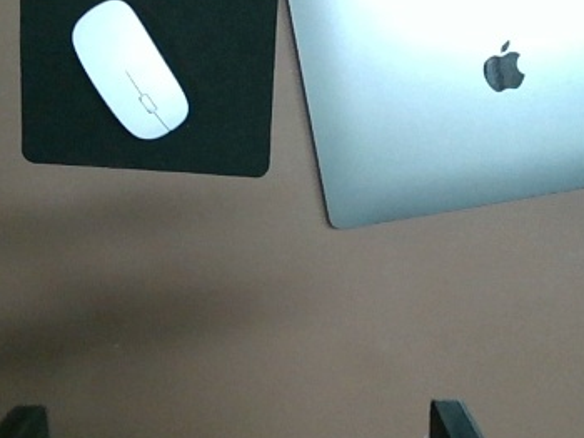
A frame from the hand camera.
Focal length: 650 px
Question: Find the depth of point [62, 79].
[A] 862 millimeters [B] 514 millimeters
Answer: B

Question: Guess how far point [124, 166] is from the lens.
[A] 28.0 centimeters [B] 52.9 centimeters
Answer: B

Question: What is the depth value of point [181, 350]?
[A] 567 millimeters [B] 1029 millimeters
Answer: A

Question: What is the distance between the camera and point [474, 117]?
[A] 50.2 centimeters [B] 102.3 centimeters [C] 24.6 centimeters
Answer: A

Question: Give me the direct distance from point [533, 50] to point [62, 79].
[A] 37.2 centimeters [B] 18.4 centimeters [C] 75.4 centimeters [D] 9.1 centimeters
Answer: A

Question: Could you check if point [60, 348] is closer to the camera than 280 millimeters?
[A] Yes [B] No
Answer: B

